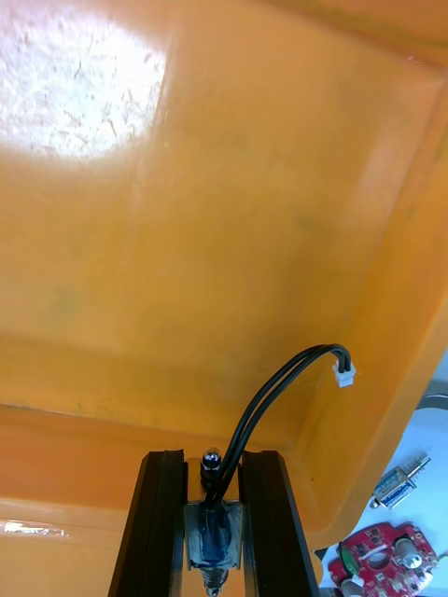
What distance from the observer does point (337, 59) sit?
0.645ft

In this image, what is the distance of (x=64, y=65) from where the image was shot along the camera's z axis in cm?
18.5

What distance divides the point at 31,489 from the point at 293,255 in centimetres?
20.2

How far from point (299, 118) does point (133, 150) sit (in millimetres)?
94

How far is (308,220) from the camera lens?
224mm

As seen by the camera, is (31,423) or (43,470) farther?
(31,423)

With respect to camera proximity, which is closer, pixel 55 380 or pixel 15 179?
pixel 15 179

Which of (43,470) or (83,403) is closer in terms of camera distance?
(43,470)

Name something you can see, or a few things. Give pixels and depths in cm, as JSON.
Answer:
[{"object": "circuit board", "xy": [377, 559], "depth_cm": 32.7}]

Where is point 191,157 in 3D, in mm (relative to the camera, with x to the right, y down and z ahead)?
(-13, -74, 206)

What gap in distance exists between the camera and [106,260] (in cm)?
22.1

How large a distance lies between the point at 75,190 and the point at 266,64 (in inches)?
4.91

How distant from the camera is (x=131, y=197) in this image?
0.21 metres

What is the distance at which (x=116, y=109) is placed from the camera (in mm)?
194

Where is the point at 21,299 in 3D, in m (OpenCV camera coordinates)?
(-0.119, 0.006, 0.224)

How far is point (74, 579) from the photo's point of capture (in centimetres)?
30.6

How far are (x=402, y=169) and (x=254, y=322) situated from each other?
130 millimetres

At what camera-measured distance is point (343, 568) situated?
324 mm
